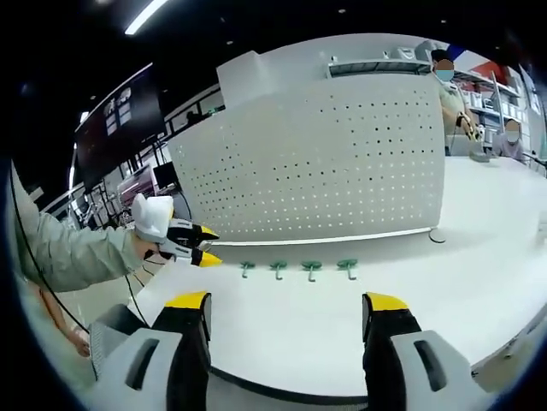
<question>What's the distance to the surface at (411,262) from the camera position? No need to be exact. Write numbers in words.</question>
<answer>Two hundred ninety-six millimetres.</answer>
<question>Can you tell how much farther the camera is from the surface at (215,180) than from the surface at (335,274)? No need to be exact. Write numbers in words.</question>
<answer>One hundred twelve millimetres.</answer>
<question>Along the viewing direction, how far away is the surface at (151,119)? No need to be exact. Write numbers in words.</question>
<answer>Four hundred seventy-seven millimetres.</answer>
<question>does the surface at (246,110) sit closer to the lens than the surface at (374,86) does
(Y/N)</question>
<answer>N.</answer>
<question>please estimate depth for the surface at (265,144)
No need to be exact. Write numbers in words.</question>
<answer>Three hundred seventy-four millimetres.</answer>
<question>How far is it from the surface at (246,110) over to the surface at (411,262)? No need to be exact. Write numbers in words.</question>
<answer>Four hundred seventy-eight millimetres.</answer>
